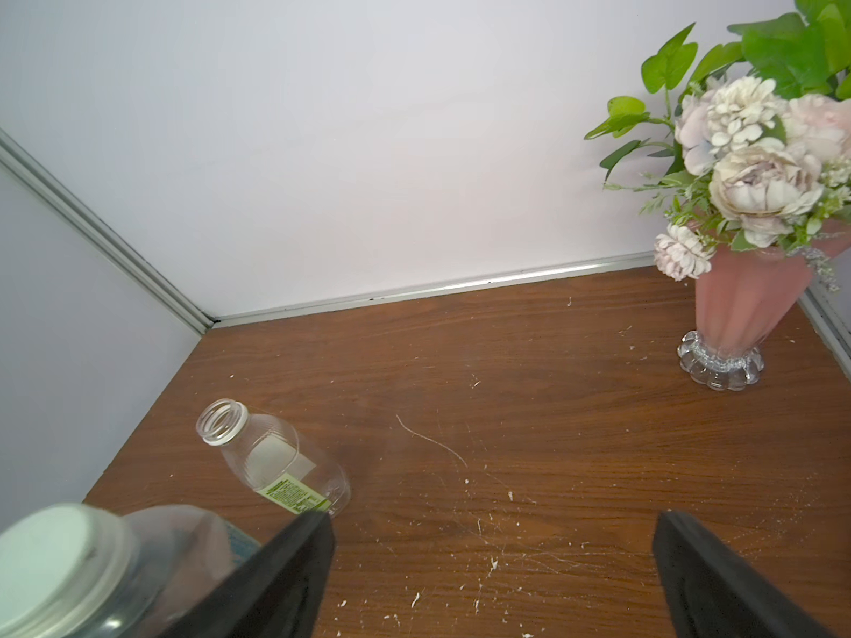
> If the camera had to face away from the yellow-green label at pixel <285, 491>, which way would it rotate, right or left?
1: right 2: left
1
> Subtracting the camera distance of the yellow-green label at pixel <285, 491> from that of the white cap at pixel <88, 545>, is the result negative or positive?
1: positive 2: negative
2
> If someone wrongly assumed the yellow-green label at pixel <285, 491> and the white cap at pixel <88, 545> were equally far from the camera, would they overestimate or underestimate how big the white cap at pixel <88, 545> is compared with the yellow-green label at pixel <285, 491>?
1: overestimate 2: underestimate
1
> If someone said the camera shows the yellow-green label at pixel <285, 491> on the gripper's right, would you disagree or agree?
1: agree 2: disagree
2
